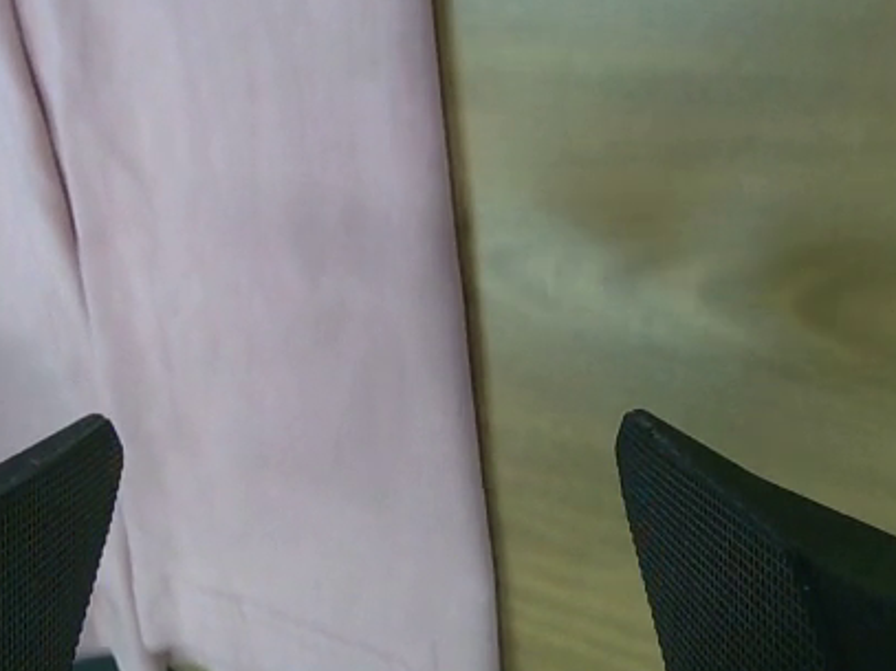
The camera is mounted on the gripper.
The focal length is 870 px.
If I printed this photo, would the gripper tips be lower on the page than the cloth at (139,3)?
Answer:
yes
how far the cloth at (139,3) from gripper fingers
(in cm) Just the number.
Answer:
15.5
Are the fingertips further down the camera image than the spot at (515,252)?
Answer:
yes
